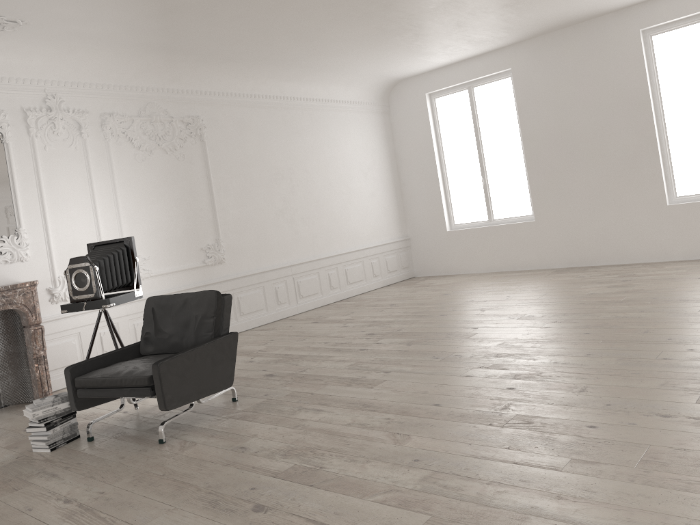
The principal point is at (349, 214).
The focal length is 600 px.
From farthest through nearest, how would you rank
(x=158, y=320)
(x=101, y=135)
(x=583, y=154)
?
1. (x=583, y=154)
2. (x=101, y=135)
3. (x=158, y=320)

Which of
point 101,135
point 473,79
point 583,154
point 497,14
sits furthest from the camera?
point 473,79

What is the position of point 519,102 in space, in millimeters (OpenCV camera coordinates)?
(2868, -1890, 10203)

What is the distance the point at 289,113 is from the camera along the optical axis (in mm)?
9848

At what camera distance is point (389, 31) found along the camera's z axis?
8330 mm

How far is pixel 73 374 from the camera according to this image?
4633 millimetres

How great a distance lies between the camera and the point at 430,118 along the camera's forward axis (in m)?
11.4

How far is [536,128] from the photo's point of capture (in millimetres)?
10059

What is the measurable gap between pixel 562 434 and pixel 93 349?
18.0ft

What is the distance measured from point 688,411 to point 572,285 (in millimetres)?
4863

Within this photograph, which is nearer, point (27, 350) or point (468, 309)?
point (27, 350)

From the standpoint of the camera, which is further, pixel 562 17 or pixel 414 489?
pixel 562 17

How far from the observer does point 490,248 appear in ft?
35.5

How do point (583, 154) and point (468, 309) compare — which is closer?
point (468, 309)

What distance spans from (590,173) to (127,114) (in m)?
6.93

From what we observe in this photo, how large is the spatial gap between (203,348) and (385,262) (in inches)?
270

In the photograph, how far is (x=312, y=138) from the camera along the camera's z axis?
33.4ft

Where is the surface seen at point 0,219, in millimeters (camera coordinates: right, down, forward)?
(-3702, 59, 6397)

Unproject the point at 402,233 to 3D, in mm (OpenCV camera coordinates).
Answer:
(1037, 377, 11824)

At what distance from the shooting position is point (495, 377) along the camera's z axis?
4.63 meters

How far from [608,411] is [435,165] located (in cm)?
805

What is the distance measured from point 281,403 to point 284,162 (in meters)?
5.36

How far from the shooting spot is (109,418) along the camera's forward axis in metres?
5.20
